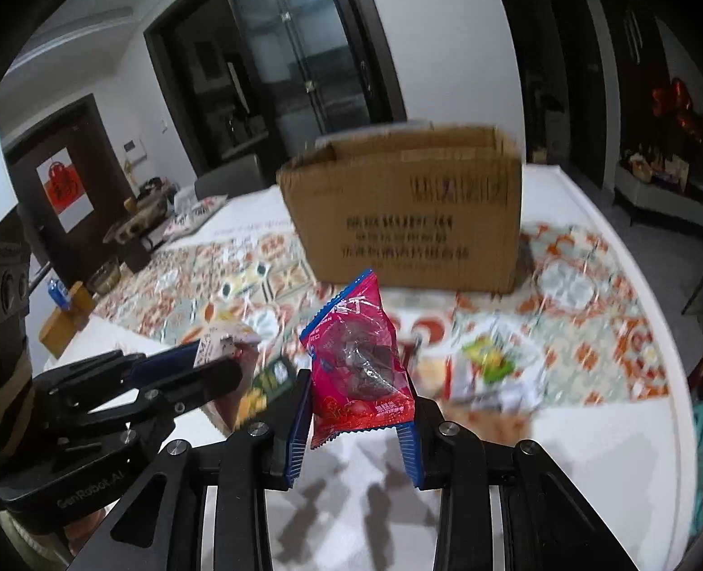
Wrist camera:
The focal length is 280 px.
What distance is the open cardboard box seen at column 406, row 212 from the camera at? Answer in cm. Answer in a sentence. The depth of the open cardboard box seen at column 406, row 212 is 23.8 centimeters.
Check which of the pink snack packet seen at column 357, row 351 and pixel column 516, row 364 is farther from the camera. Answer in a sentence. Between the pink snack packet seen at column 357, row 351 and pixel column 516, row 364, the one lying at greater depth is pixel column 516, row 364.
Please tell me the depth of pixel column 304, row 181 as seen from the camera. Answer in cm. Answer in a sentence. Pixel column 304, row 181 lies at roughly 25.2 centimeters from the camera.
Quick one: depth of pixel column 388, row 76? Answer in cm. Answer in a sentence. The estimated depth of pixel column 388, row 76 from the camera is 106.2 centimeters.
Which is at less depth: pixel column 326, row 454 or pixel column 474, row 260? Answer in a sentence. Of pixel column 326, row 454 and pixel column 474, row 260, the one in front from the camera's view is pixel column 326, row 454.
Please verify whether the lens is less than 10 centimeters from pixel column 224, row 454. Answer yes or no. yes
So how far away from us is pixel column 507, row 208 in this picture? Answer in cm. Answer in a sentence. Pixel column 507, row 208 lies at roughly 19.8 centimeters from the camera.
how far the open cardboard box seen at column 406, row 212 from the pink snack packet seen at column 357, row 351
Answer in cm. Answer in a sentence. From the open cardboard box seen at column 406, row 212 to the pink snack packet seen at column 357, row 351 it is 16.9 centimeters.
